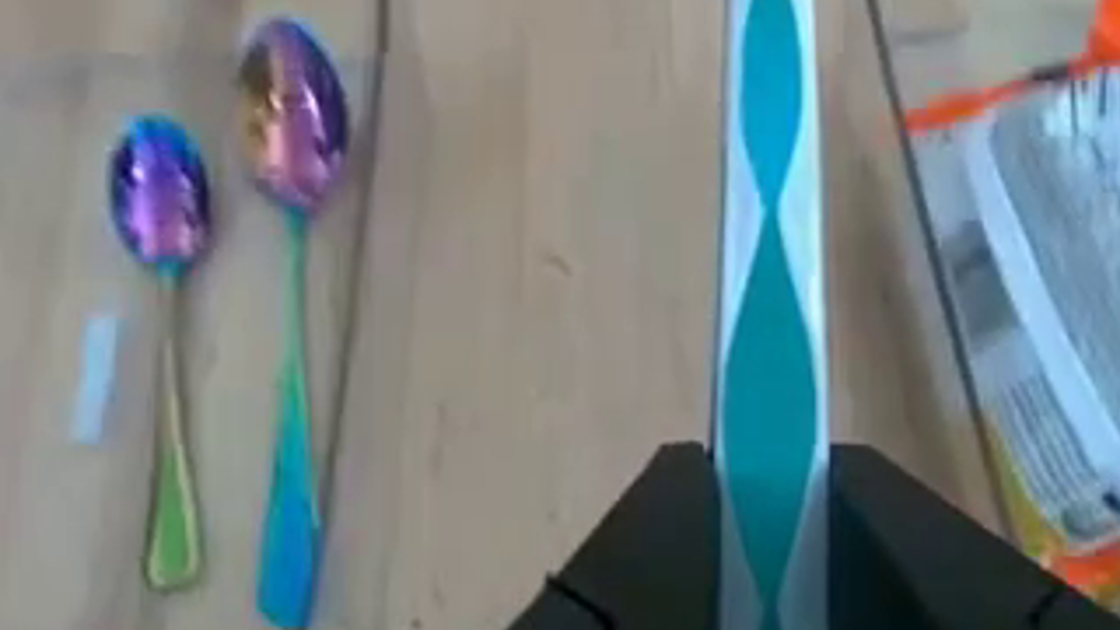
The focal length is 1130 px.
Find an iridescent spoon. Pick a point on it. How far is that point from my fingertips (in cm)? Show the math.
Where the fingertips would meet: at (762, 489), depth ≈ 10.9 cm
Iridescent spoon: at (162, 197), depth ≈ 33.1 cm
Forward = object depth - fingertip depth = 33.1 - 10.9 = 22.2 cm
Right of the fingertips ≈ -15.4 cm
Down from the fingertips ≈ -4.8 cm
Total distance = √(forward² + right² + down²) = √(22.2² + (-15.4)² + (-4.8)²) = 27.4 cm
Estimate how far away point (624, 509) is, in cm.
8.9
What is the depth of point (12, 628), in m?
0.30
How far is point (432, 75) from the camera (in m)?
0.36
